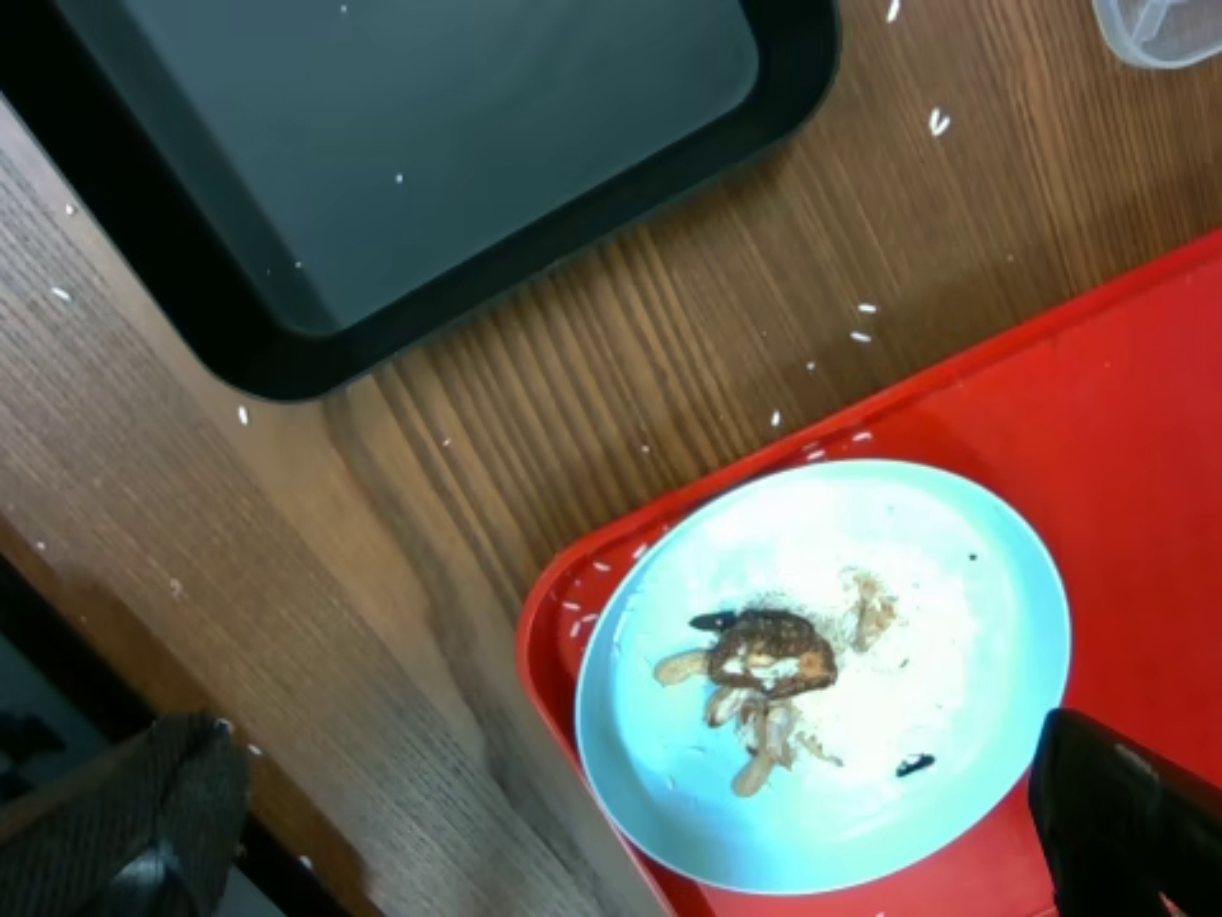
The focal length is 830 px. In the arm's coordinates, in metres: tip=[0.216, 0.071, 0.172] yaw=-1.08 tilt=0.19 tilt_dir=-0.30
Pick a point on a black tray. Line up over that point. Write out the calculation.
Black tray: pixel (288, 329)
Where the gripper would land: (559, 382)
Error right in the picture ≈ -0.082 m
Error up in the picture ≈ 0.020 m
Picture right, in the arm's axes = (cos(yaw), sin(yaw)) = (cos(-1.08), sin(-1.08)) = (0.471, -0.882)
Picture up, in the arm's axes = (-sin(yaw), cos(yaw)) = (0.882, 0.471)
Move = error right × picture right + error up × picture up = -0.082 × (0.471, -0.882) + 0.020 × (0.882, 0.471) = (-0.021, 0.082) m
New position = tip + move = (0.216, 0.071) + (-0.021, 0.082) = (0.195, 0.153) m
Distance to move = √((-0.021)² + 0.082²) = 0.085 m
Lined up already (within 0.02 m)? 0.085 ≥ 0.02, so no
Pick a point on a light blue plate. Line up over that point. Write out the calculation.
Light blue plate: pixel (808, 839)
Where the gripper would land: (559, 382)
Error right in the picture ≈ 0.096 m
Error up in the picture ≈ -0.190 m
Picture right, in the arm's axes = (cos(yaw), sin(yaw)) = (cos(-1.08), sin(-1.08)) = (0.471, -0.882)
Picture up, in the arm's axes = (-sin(yaw), cos(yaw)) = (0.882, 0.471)
Move = error right × picture right + error up × picture up = 0.096 × (0.471, -0.882) + (-0.190) × (0.882, 0.471) = (-0.122, -0.174) m
New position = tip + move = (0.216, 0.071) + (-0.122, -0.174) = (0.094, -0.103) m
Distance to move = √((-0.122)² + (-0.174)²) = 0.213 m
Lined up already (within 0.02 m)? 0.213 ≥ 0.02, so no
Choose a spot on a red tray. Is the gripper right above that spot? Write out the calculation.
Red tray: pixel (1200, 419)
Where the gripper would land: (559, 382)
Error right in the picture ≈ 0.237 m
Error up in the picture ≈ -0.018 m
Picture right, in the arm's axes = (cos(yaw), sin(yaw)) = (cos(-1.08), sin(-1.08)) = (0.471, -0.882)
Picture up, in the arm's axes = (-sin(yaw), cos(yaw)) = (0.882, 0.471)
Move = error right × picture right + error up × picture up = 0.237 × (0.471, -0.882) + (-0.018) × (0.882, 0.471) = (0.096, -0.218) m
New position = tip + move = (0.216, 0.071) + (0.096, -0.218) = (0.312, -0.147) m
Distance to move = √(0.096² + (-0.218)²) = 0.238 m
Lined up (within 0.02 m)? 0.238 ≥ 0.02, so no
